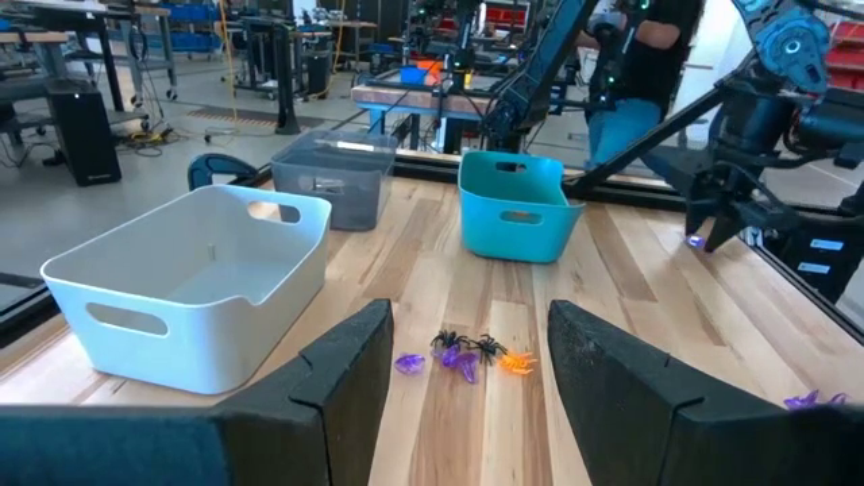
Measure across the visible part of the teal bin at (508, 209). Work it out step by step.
Actual span ≈ 12.7 cm
Edge pixels: (462, 201), (579, 214)
Span in pixels = √((579 - 462)² + (214 - 201)²) = 118 px
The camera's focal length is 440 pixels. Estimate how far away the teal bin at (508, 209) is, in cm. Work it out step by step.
Distance = focal length × actual span / span in pixels = 440 × 12.7 / 118 = 47.4 cm
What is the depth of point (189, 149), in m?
3.70
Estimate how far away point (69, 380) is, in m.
0.31
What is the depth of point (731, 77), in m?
0.51
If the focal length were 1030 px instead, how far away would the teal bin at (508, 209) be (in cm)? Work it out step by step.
Distance = focal length × actual span / span in pixels = 1030 × 12.7 / 118 = 110.9 cm
